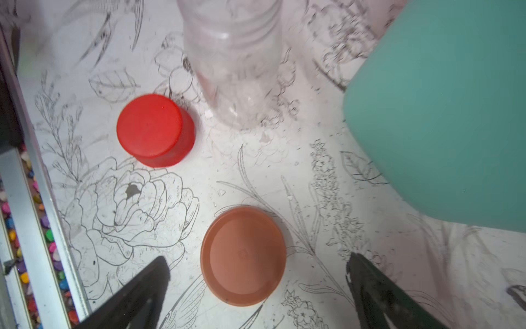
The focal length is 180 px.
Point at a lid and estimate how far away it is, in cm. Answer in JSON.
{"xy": [243, 249], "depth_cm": 17.8}
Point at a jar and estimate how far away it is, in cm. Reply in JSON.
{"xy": [231, 30], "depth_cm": 10.0}
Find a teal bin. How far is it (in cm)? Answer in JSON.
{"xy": [435, 101], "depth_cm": 12.3}
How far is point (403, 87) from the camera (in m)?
0.14
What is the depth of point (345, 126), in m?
0.23
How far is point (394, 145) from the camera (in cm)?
17.1
